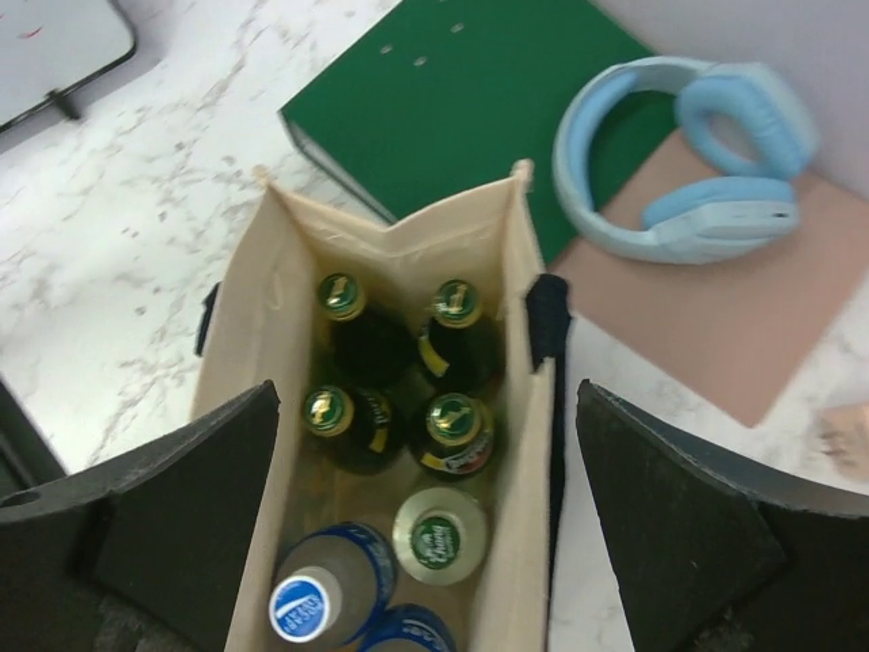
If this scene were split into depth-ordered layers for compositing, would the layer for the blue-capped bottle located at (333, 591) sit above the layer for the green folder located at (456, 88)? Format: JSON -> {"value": "yes"}
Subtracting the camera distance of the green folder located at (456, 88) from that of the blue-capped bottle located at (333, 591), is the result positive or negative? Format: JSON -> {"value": "negative"}
